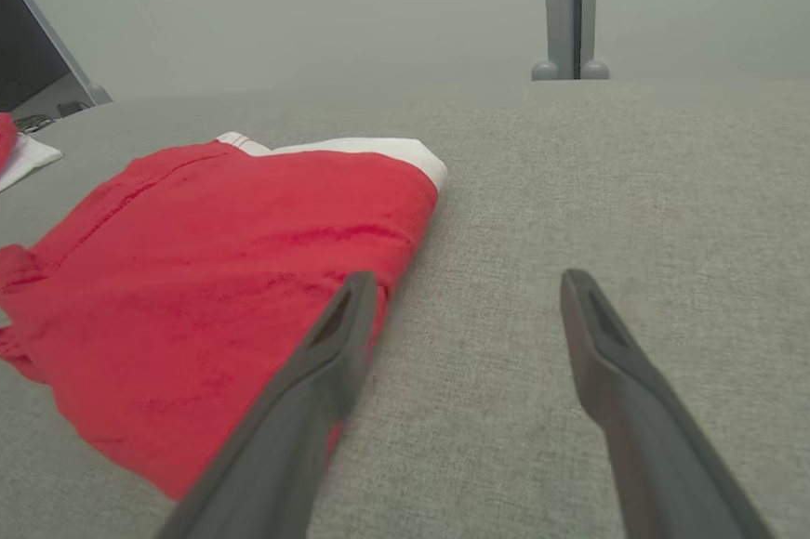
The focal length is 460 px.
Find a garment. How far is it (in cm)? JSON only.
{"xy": [166, 295], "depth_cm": 17.6}
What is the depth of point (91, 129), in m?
0.450
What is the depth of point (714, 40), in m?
0.580
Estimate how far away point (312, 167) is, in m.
0.225
